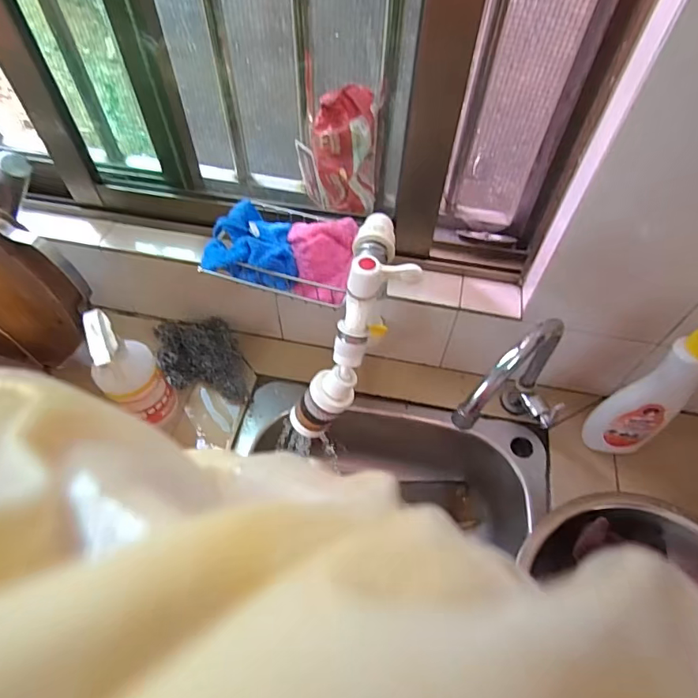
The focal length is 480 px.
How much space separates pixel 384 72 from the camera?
56.4 cm

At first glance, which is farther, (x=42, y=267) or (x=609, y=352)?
(x=609, y=352)

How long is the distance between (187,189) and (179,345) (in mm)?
216

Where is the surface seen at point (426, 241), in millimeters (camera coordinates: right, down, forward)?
(100, -139, 613)

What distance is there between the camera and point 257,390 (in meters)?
0.700

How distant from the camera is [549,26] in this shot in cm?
92.2

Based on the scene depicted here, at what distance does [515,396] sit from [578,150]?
0.334 m

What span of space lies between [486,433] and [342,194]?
0.381 meters

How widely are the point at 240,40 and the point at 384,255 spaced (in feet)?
3.149

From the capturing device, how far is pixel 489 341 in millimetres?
660

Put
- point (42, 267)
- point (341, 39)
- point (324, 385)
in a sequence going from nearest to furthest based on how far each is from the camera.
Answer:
point (324, 385) → point (42, 267) → point (341, 39)

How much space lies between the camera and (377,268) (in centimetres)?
38.9

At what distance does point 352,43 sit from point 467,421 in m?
0.963

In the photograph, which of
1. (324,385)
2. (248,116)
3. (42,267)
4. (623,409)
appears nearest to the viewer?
(324,385)

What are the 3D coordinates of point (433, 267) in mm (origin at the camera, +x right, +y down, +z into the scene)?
(112, -109, 632)

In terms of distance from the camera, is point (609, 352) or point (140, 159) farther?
point (140, 159)

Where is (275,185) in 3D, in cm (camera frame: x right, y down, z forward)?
(-11.5, -25.5, 73.8)

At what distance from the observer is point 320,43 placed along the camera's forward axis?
1075 millimetres

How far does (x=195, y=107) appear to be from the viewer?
1.258m

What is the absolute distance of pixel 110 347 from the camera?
500 mm

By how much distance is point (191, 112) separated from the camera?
4.140 ft

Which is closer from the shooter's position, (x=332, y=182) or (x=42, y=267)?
(x=42, y=267)

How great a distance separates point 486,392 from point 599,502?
21.4 cm
